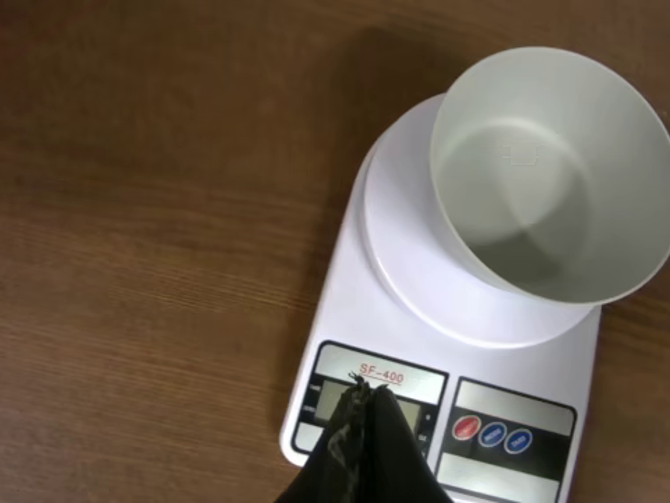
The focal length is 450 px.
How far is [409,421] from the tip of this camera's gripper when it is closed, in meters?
0.145

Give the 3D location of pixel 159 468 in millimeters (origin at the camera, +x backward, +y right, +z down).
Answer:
(-232, -86, 108)

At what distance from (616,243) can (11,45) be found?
34.8 cm

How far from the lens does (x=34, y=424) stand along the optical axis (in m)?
0.232

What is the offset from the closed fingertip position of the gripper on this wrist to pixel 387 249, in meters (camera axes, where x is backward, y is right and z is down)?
(-0.131, 0.018, -0.035)

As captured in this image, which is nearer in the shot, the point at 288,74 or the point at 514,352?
the point at 514,352

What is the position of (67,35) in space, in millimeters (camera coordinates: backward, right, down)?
(-280, -156, -127)

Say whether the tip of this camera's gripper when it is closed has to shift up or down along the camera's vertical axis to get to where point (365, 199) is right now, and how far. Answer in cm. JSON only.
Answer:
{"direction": "up", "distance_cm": 6.1}

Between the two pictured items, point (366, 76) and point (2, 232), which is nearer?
point (2, 232)

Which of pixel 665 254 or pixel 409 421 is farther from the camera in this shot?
pixel 409 421

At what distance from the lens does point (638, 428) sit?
0.252 meters

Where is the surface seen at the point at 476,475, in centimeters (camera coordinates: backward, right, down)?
(-22.5, 7.2, 11.5)

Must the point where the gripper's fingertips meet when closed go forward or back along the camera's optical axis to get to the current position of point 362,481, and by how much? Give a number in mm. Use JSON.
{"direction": "back", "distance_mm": 35}

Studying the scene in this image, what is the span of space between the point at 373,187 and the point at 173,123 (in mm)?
127

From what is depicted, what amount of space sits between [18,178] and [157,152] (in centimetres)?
7.1

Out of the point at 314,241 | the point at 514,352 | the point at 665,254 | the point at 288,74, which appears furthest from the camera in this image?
the point at 288,74

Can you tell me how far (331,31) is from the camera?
0.296m

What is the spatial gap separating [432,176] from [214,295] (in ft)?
0.449

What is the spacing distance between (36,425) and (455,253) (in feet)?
0.715

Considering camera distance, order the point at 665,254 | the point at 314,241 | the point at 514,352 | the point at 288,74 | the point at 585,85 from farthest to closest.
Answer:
the point at 288,74, the point at 314,241, the point at 514,352, the point at 585,85, the point at 665,254

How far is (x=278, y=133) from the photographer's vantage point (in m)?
0.276

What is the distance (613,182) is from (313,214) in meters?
0.163

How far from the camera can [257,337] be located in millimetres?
249

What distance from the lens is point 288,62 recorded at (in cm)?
28.8

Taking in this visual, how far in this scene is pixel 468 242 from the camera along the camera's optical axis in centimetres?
22.4

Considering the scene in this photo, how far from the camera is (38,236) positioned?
0.828ft

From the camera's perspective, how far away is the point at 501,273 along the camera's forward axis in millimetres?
219
